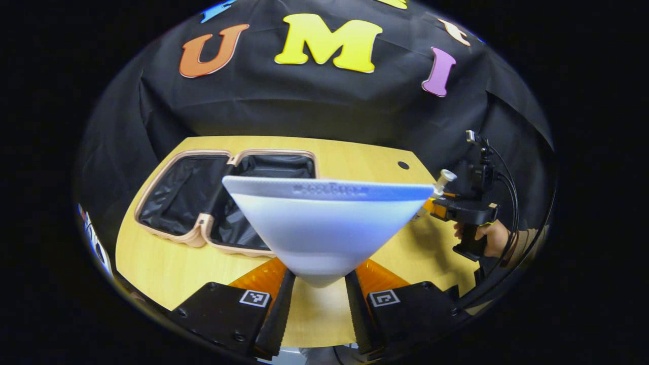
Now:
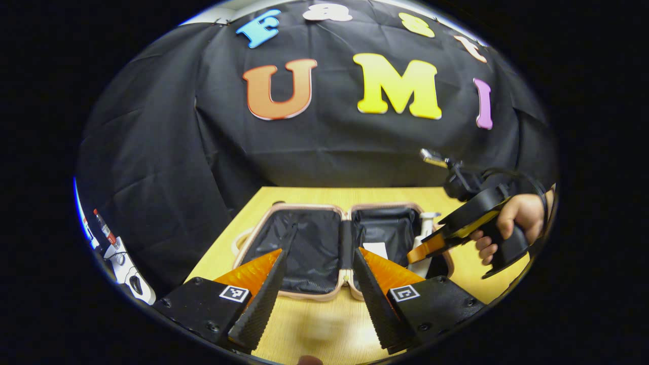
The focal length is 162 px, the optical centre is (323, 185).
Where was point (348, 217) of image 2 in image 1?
[233, 161]
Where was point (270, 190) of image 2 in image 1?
[191, 140]
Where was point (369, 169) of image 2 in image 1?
[282, 118]
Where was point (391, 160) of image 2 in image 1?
[306, 110]
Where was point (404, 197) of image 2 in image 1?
[318, 148]
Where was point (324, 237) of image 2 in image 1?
[210, 182]
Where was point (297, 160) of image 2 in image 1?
[214, 111]
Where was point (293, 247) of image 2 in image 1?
[182, 190]
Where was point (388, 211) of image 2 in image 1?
[282, 158]
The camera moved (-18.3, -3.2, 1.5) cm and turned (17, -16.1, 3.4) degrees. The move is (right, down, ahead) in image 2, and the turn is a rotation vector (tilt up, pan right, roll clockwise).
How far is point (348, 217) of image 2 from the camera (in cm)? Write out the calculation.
In image 1: (233, 161)
Lens distortion: too large to triangulate
Estimated depth ≈ 41.3 cm
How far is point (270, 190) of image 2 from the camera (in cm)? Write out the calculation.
In image 1: (191, 140)
Lens distortion: too large to triangulate
Estimated depth ≈ 68.4 cm
